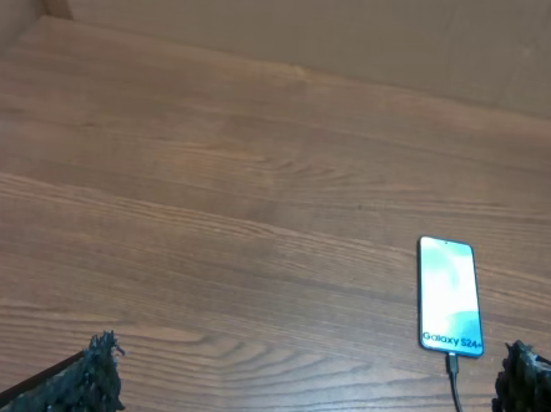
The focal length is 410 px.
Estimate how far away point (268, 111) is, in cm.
67.0
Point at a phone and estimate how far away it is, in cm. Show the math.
Position in the image: (450, 316)
Edge pixels: (418, 297), (477, 296)
Size in the image = sqrt((477 - 418)**2 + (297 - 296)**2) = 59 px
Physical size ~ 7.7 cm
Distance = focal length * physical size / size in the image = 410 * 7.7 / 59 = 53.5 cm
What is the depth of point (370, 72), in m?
0.75
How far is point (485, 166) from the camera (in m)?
0.67
